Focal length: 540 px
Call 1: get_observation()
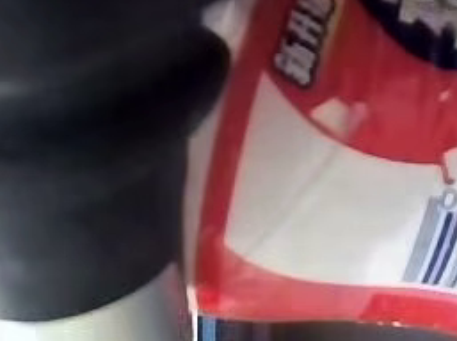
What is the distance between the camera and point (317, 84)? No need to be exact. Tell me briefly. 8 centimetres or so.
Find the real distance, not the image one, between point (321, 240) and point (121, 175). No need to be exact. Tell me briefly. The distance is about 4 centimetres.
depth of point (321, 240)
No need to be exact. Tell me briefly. Looks like 9 centimetres.
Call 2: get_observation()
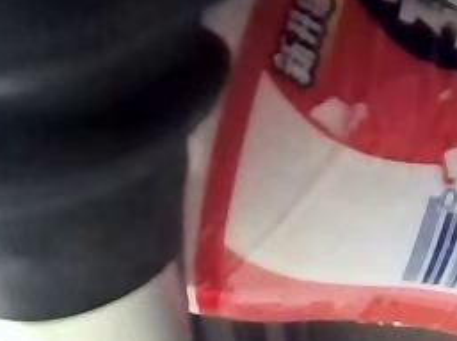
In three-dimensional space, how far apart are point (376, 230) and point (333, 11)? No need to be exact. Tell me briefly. They're about 4 centimetres apart.
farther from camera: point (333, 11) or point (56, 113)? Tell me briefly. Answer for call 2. Point (333, 11) lies farther out.
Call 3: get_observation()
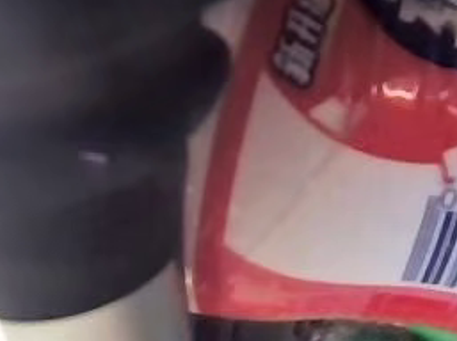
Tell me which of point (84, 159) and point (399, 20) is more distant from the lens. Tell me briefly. Point (399, 20), by depth.
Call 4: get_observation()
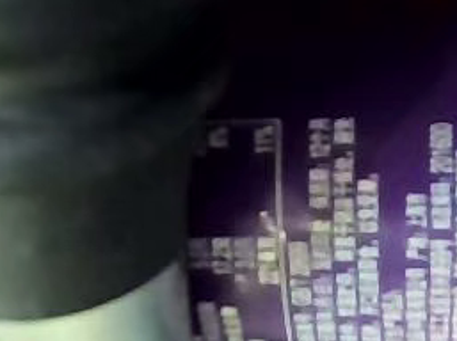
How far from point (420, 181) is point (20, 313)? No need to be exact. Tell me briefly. Roughly 5 centimetres.
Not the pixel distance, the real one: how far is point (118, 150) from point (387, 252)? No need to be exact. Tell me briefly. I'd say 4 centimetres.
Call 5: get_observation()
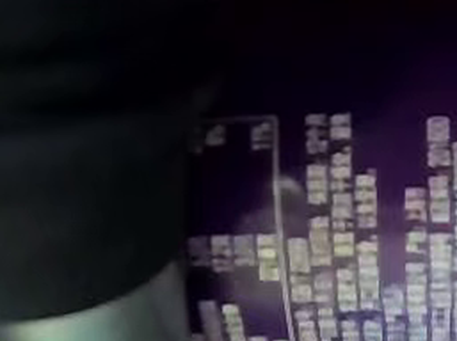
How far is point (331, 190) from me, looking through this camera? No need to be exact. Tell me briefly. Somewhere near 7 centimetres.
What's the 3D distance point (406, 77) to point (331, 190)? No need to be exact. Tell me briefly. About 2 centimetres apart.
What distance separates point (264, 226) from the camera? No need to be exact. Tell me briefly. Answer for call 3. It's roughly 8 centimetres from the lens.
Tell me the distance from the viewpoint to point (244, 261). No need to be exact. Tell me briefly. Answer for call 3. 8 centimetres, roughly.
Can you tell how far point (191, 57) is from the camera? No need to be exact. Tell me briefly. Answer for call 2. It's 6 centimetres away.
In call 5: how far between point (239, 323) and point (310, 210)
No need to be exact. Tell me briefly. Looks like 2 centimetres.
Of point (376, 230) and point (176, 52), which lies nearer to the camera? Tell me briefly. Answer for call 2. Point (176, 52) is in front.
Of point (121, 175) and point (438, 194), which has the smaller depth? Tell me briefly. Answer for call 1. Pretty sure it's point (121, 175).
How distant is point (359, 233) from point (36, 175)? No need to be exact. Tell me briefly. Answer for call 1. Looks like 5 centimetres.
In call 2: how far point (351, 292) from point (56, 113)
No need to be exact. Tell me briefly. Best guess: 5 centimetres.
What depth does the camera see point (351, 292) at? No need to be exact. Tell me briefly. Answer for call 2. Maybe 9 centimetres.
